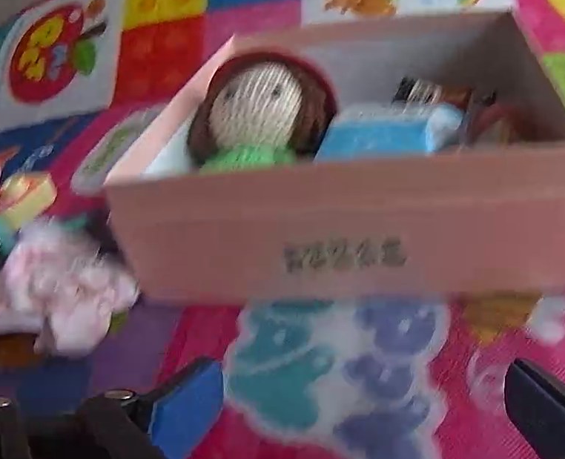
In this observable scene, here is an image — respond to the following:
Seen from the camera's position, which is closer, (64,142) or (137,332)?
(137,332)

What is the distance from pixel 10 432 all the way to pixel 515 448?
0.488 feet

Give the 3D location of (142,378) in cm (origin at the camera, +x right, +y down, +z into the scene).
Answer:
(-6.0, 6.2, 22.4)

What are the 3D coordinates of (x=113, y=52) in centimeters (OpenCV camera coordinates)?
(-18.2, -18.5, 54.6)

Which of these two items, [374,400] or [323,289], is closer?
[374,400]

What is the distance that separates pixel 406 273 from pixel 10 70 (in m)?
0.57

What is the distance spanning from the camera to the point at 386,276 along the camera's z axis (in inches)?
8.59

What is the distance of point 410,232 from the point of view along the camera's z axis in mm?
203

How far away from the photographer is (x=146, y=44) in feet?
1.76

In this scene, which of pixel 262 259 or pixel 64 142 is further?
pixel 64 142

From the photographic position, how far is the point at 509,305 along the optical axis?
20.9cm

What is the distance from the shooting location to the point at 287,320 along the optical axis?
233mm

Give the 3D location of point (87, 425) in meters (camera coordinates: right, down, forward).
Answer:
(-0.034, 0.032, 0.085)

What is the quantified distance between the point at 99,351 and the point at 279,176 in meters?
0.12

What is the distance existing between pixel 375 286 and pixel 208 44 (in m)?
0.37

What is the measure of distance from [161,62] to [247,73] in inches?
10.41

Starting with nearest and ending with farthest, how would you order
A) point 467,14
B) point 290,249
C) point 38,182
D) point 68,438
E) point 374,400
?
point 68,438, point 374,400, point 290,249, point 467,14, point 38,182

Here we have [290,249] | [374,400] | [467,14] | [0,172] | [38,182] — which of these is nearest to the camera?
[374,400]

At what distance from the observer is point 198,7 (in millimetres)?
526

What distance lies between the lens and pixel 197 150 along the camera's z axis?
0.30 m

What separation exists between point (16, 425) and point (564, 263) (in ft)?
0.64

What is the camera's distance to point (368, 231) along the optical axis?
206 millimetres

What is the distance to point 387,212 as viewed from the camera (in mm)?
200
